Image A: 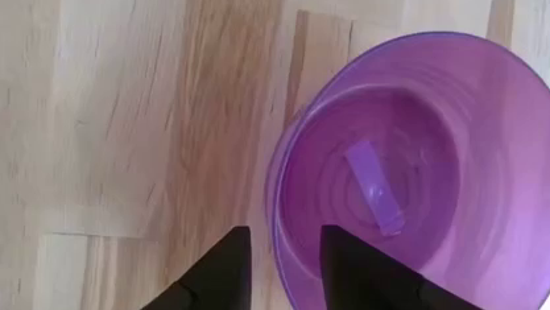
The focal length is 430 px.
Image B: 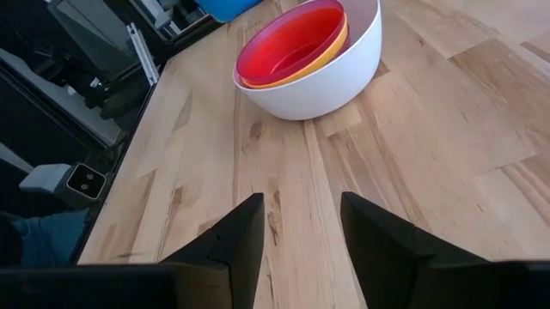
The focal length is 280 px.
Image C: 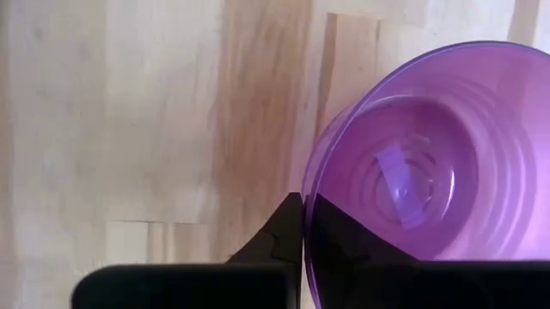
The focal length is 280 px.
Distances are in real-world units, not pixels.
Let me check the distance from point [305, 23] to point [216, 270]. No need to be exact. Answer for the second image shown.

Approx. 323mm

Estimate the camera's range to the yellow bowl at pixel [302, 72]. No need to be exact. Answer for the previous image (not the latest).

Approx. 239mm

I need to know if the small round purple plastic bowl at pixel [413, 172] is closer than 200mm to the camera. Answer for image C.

Yes

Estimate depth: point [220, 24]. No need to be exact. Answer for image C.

Approx. 115mm

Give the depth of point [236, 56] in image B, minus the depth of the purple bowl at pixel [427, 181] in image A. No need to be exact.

293mm

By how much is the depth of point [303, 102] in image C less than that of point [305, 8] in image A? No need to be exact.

51mm

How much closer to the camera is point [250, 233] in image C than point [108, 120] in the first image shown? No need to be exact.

24mm

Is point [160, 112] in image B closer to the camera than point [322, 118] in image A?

No

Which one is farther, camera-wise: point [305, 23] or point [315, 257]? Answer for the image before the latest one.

Point [305, 23]

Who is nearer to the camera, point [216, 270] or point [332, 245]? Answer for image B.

Point [216, 270]

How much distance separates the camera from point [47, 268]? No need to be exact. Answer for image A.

Approx. 153mm

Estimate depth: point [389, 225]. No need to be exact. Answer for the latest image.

Approx. 130mm

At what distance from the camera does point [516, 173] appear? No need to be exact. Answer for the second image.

Approx. 166mm

